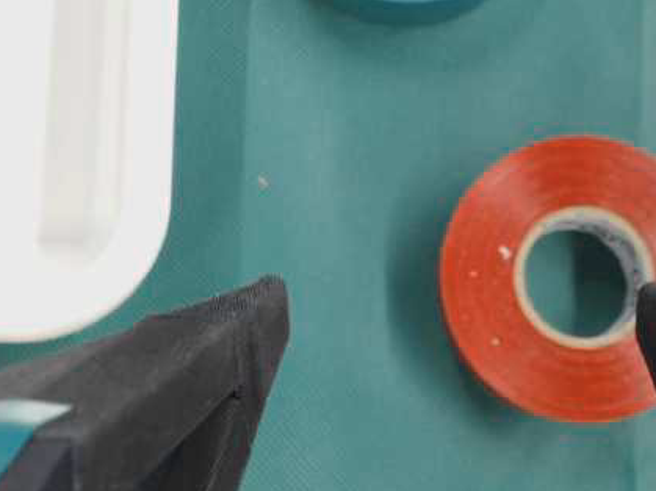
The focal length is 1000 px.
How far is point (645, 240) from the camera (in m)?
0.26
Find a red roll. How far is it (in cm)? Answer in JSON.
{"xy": [589, 185], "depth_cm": 26.0}
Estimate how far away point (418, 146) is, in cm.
27.6
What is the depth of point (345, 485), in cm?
26.1
